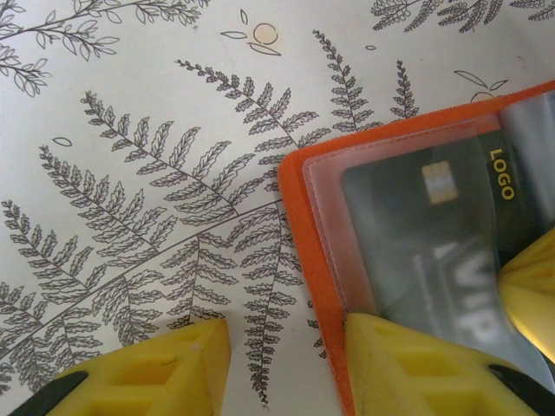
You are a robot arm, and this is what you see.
From the viewpoint of this photo, the orange-red wallet seen at column 300, row 208 is 9.5 cm away.
The depth of the surface at column 302, row 277 is 9.9 cm.
The surface at column 321, row 325 sits 9.5 cm from the camera.
In camera coordinates, the surface at column 469, row 248 has a depth of 9.7 cm.
Seen from the camera, the surface at column 31, row 163 lies at a depth of 9.5 cm.
The distance between the camera and the surface at column 294, row 237 comes out to 9.7 cm.
The camera sees the surface at column 55, row 217 at a depth of 9.4 cm.
